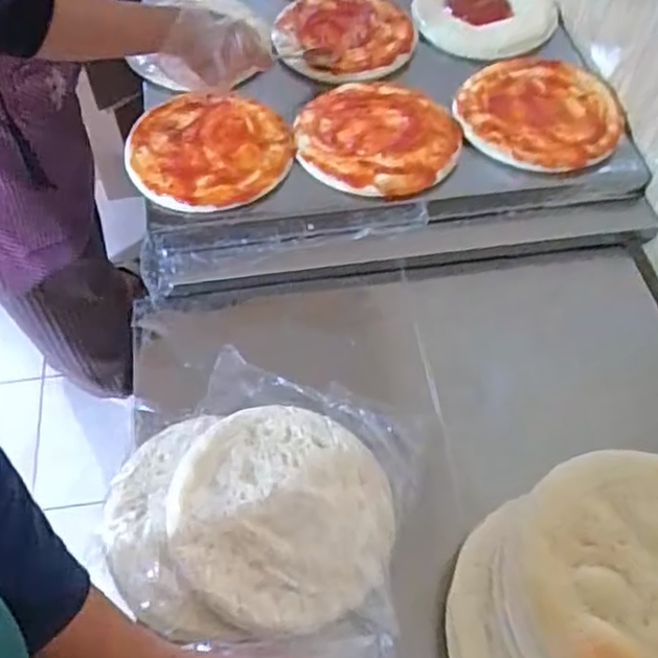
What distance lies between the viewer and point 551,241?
0.845 metres

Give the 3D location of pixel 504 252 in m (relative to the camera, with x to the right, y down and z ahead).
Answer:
(0.213, -0.094, 0.842)

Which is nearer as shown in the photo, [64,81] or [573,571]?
[573,571]

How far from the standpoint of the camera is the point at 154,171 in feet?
2.620

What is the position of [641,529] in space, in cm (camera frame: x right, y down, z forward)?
(23.9, 15.3, 55.6)

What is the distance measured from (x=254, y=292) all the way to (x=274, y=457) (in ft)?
0.718

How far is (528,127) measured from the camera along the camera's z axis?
86.0 cm

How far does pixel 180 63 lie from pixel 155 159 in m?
0.121

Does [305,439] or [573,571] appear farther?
[305,439]

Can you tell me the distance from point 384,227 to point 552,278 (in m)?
0.209

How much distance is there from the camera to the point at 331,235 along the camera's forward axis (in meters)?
0.802

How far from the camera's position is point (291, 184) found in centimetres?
80.3

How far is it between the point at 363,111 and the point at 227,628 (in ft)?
1.994

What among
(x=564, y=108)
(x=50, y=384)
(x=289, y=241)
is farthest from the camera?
(x=50, y=384)

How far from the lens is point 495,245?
2.762 ft

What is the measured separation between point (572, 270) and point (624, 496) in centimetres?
33.9

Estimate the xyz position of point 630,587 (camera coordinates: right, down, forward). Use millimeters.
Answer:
(221, 190, 537)

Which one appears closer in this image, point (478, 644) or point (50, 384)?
point (478, 644)

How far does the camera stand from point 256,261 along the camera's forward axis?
0.792m

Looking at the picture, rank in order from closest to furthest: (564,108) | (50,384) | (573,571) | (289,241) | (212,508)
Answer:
(573,571) < (212,508) < (289,241) < (564,108) < (50,384)

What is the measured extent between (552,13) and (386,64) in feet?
0.907

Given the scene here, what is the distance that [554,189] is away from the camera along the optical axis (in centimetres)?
83.1

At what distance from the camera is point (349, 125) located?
84.8cm
